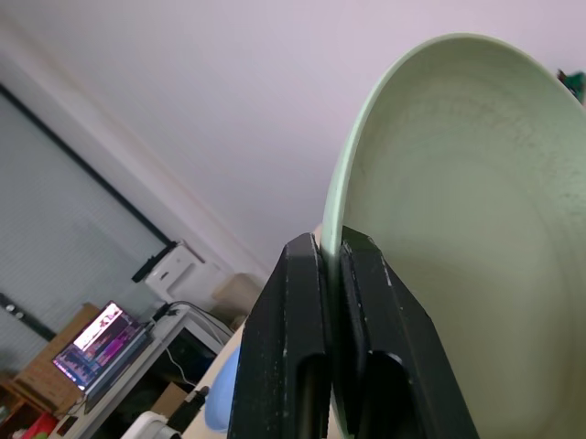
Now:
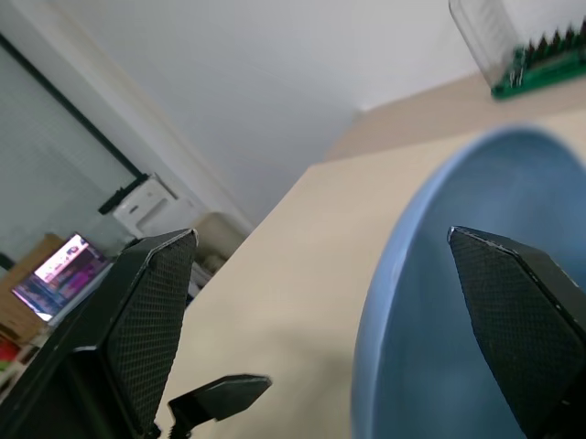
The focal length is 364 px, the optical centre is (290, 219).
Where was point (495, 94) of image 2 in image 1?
hidden
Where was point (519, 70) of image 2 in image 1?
hidden
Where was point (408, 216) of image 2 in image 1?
moved
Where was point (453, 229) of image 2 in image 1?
moved
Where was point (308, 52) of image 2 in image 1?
[309, 125]
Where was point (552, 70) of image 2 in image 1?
hidden
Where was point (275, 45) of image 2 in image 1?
[280, 121]
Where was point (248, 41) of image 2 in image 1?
[257, 120]
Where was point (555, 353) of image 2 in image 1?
on the gripper
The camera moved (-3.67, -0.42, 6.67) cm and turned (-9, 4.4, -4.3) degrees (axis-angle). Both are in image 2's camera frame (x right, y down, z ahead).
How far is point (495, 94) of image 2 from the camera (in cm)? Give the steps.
Same point in image 1: hidden, so can't triangulate
Depth ≈ 52.1 cm
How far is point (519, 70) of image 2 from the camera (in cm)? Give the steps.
Same point in image 1: hidden, so can't triangulate
Depth ≈ 50.3 cm
